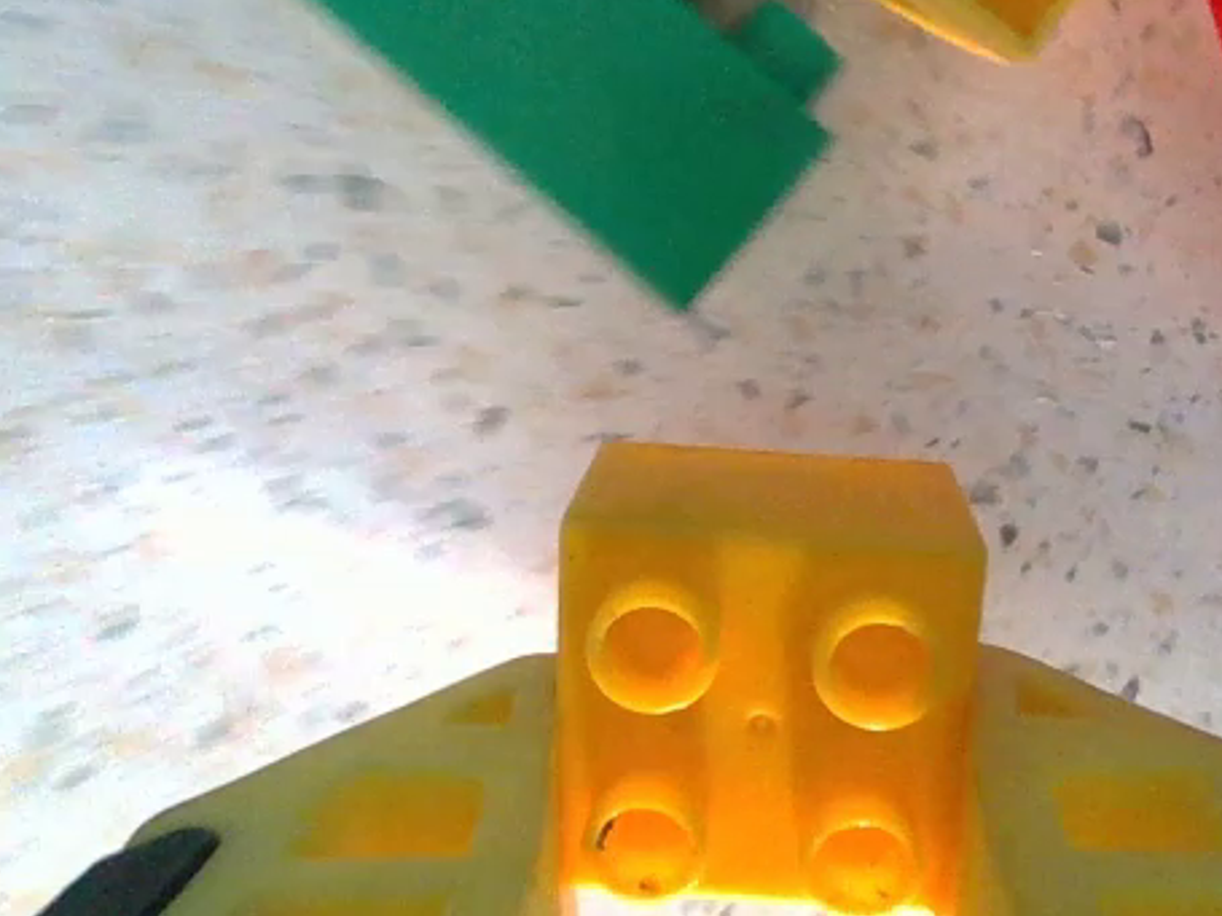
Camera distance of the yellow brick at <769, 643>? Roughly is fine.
About 8 cm.
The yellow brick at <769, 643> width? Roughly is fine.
About 3 cm.
